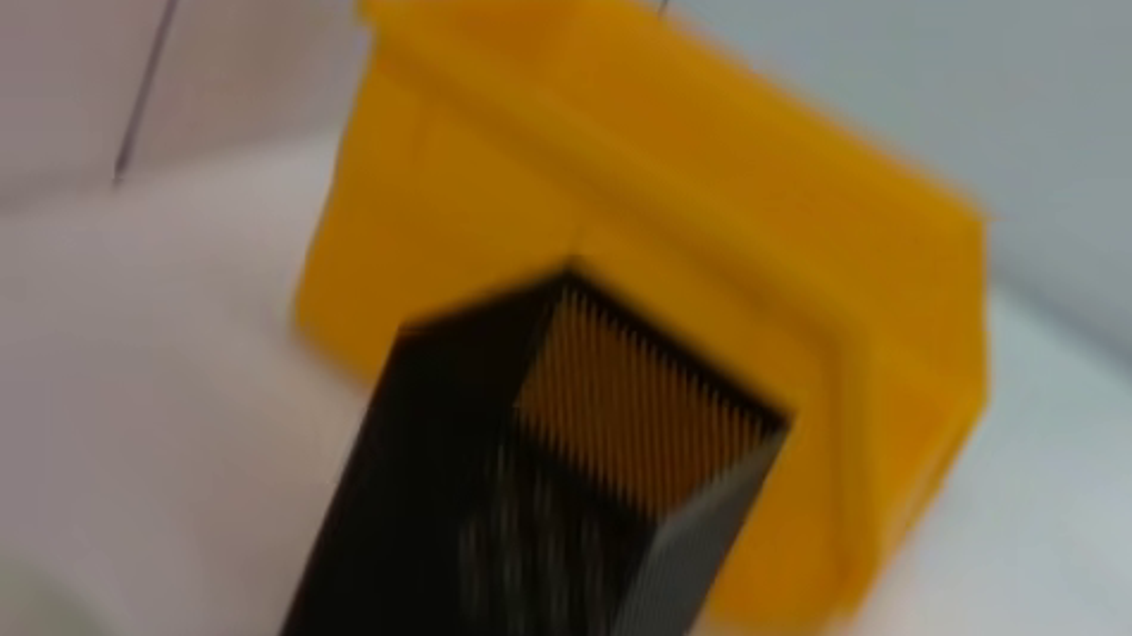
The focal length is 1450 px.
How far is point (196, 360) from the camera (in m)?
0.45
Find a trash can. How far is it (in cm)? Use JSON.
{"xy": [694, 215], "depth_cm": 41.3}
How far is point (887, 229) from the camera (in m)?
0.52
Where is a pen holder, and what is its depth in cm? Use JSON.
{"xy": [513, 525], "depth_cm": 30.4}
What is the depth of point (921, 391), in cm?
52.0
